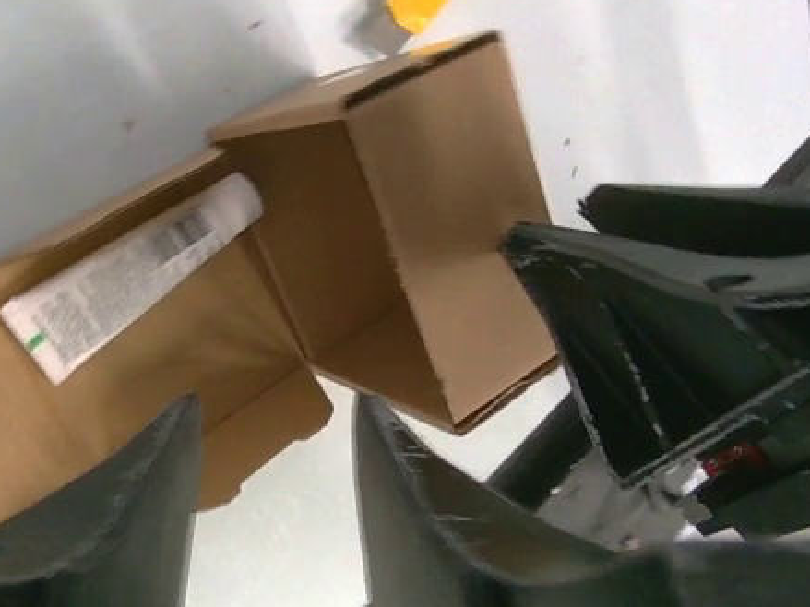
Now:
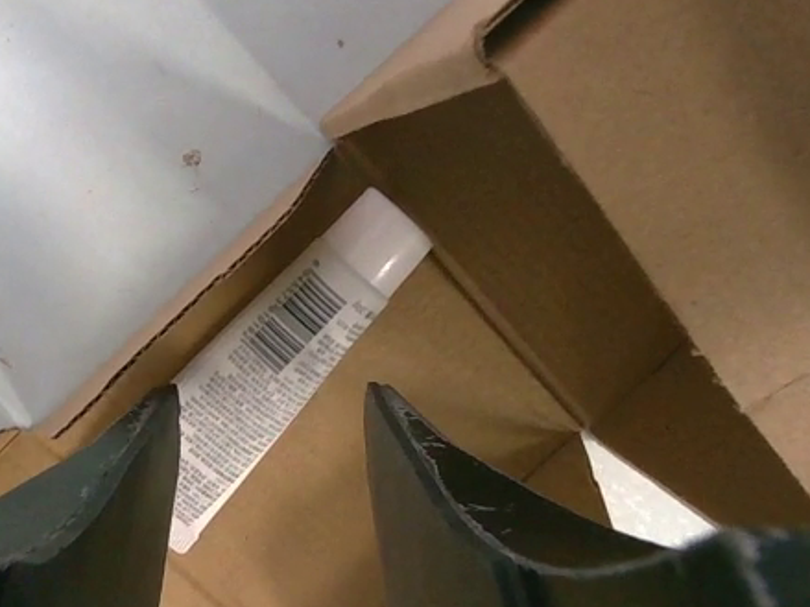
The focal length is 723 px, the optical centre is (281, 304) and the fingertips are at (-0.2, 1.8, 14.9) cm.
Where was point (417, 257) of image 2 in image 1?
[254, 218]
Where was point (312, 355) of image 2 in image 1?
[183, 259]
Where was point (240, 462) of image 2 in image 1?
[117, 322]
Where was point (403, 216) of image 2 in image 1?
[248, 195]
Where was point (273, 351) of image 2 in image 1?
[161, 250]
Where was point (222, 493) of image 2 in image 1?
[98, 343]
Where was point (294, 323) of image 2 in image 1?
[179, 236]
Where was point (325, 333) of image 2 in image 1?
[195, 246]
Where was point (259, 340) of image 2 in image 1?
[154, 242]
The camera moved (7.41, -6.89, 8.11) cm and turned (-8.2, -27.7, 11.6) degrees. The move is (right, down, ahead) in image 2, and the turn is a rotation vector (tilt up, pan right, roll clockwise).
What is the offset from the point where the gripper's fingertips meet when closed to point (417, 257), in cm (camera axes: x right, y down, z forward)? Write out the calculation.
In image 1: (254, 218)
Lens distortion: small
With the camera's turn undone = (254, 218) rotated by (8.2, 27.7, -11.6) degrees = (597, 64)
Shift in y = 64 - 257 = -193 px
Pixels from centre = 64 - 304 = -240 px
Depth = (focal length * move down - pixels from centre * move ahead) / shift = (723 * (-6.89) - (-240) * 8.11) / (-193) = (-4981.47 - (-1946.4)) / (-193) = -3035.07 / (-193) = 15.7 cm
Right of the camera = (x - centre x) * depth / focal length = (417 - 281) * 15.7 / 723 = 3.0 cm
Down from the camera = (y - centre y) * depth / focal length = (257 - 304) * 15.7 / 723 = -1.0 cm
From the fingertips = (right, down, depth) - fingertips = (3.0, -1.0, 15.7) - (-0.2, 1.8, 14.9) = (3.2, -2.8, 0.8) cm
Between the fingers? no
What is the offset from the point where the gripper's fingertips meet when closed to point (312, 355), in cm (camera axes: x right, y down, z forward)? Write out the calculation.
In image 1: (183, 259)
Lens distortion: small
With the camera's turn undone = (183, 259) rotated by (8.2, 27.7, -11.6) degrees = (524, 132)
Shift in y = 132 - 355 = -223 px
Pixels from centre = 132 - 304 = -172 px
Depth = (focal length * move down - pixels from centre * move ahead) / shift = (723 * (-6.89) - (-172) * 8.11) / (-223) = (-4981.47 - (-1394.92)) / (-223) = -3586.55 / (-223) = 16.1 cm
Right of the camera = (x - centre x) * depth / focal length = (312 - 281) * 16.1 / 723 = 0.7 cm
Down from the camera = (y - centre y) * depth / focal length = (355 - 304) * 16.1 / 723 = 1.1 cm
From the fingertips = (right, down, depth) - fingertips = (0.7, 1.1, 16.1) - (-0.2, 1.8, 14.9) = (0.9, -0.7, 1.2) cm
Between the fingers? maybe
